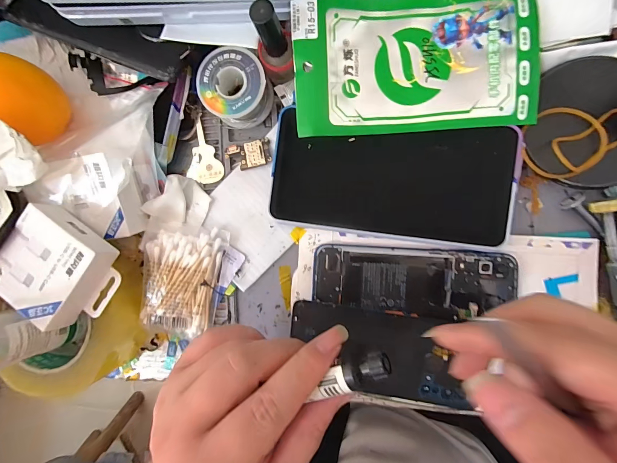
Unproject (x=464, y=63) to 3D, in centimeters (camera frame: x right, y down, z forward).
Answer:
(11.7, -12.6, 21.9)

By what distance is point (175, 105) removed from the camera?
10.14 inches

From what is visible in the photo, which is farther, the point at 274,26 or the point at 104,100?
the point at 104,100

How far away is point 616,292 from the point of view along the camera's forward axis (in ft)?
0.735

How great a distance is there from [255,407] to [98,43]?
0.289 metres

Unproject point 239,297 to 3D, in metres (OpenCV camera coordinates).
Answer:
(-0.061, 0.059, 0.267)

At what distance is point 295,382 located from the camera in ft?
0.470

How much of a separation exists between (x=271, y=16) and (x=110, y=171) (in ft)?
0.551

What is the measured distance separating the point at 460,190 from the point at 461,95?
7.1 cm

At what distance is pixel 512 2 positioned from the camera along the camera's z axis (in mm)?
212

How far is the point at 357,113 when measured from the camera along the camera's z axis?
23.0 centimetres

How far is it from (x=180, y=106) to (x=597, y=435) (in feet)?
1.073

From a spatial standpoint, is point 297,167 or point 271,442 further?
point 297,167

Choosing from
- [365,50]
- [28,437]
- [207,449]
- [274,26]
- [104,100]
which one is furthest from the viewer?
[28,437]

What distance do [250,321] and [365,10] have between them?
0.267 m

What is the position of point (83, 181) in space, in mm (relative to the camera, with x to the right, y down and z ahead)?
(-178, -39, 239)

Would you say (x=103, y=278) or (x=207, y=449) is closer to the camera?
(x=207, y=449)

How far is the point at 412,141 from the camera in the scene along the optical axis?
0.240 m

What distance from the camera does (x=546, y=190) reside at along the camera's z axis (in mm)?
237

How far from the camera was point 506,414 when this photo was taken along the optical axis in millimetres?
111

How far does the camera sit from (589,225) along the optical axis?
23.1cm

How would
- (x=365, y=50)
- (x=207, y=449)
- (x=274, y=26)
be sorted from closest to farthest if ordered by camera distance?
(x=207, y=449) → (x=274, y=26) → (x=365, y=50)

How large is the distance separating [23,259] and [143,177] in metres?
0.102
